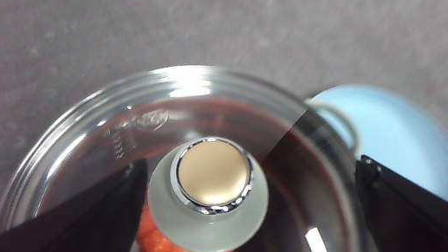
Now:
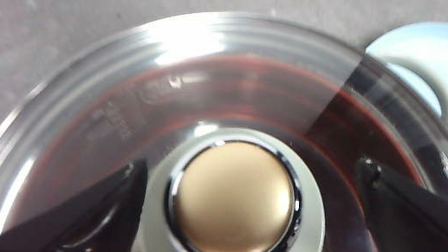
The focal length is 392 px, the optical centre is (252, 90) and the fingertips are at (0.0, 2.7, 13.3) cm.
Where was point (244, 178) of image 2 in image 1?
[221, 161]
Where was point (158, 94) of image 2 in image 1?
[149, 124]
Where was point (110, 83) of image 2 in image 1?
[118, 111]
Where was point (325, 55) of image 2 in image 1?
[277, 103]
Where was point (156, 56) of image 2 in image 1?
[153, 94]
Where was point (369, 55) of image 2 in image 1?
[312, 107]
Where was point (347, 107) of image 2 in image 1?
[293, 145]
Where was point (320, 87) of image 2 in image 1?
[274, 128]
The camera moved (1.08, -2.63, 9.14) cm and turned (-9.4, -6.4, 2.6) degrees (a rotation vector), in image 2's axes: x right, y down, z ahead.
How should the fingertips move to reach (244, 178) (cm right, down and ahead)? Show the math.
In image 1: (221, 161)
Lens distortion: small
Corrected for the turn = (221, 161) rotated by (9.4, 6.4, -2.6) degrees = (267, 96)
Parallax in y = 96 − 178 = -82 px
Pixels from centre = 96 − 90 = 6 px
Depth = (focal length × move down − pixels from centre × move ahead) ÷ parallax = (392 × (-2.63) − 6 × 9.14) ÷ (-82) = (-1030.96 − 54.84) ÷ (-82) = -1085.8 ÷ (-82) = 13.2 cm
Right of the camera = (x − centre x) × depth ÷ focal length = (244 − 252) × 13.2 ÷ 392 = -0.3 cm
Down from the camera = (y − centre y) × depth ÷ focal length = (178 − 90) × 13.2 ÷ 392 = 3.0 cm
From the fingertips = (right, down, depth) − fingertips = (-0.3, 3.0, 13.2) − (0.0, 2.7, 13.3) = (-0.3, 0.3, -0.1) cm
Between the fingers? yes
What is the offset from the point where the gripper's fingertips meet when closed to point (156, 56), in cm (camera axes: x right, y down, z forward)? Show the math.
In image 1: (153, 94)
Lens distortion: small
Corrected for the turn = (153, 94) rotated by (9.4, 6.4, -2.6) degrees = (197, 33)
Parallax in x = 197 − 156 = 41 px
Pixels from centre = 197 − 252 = -55 px
Depth = (focal length × move right − pixels from centre × move ahead) ÷ parallax = (392 × 1.08 − (-55) × 9.14) ÷ 41 = (423.36 − (-502.7)) ÷ 41 = 926.06 ÷ 41 = 22.6 cm
Right of the camera = (x − centre x) × depth ÷ focal length = (156 − 252) × 22.6 ÷ 392 = -5.5 cm
Down from the camera = (y − centre y) × depth ÷ focal length = (56 − 90) × 22.6 ÷ 392 = -2.0 cm
From the fingertips = (right, down, depth) − fingertips = (-5.5, -2.0, 22.6) − (0.0, 2.7, 13.3) = (-5.5, -4.7, 9.3) cm
Between the fingers? no
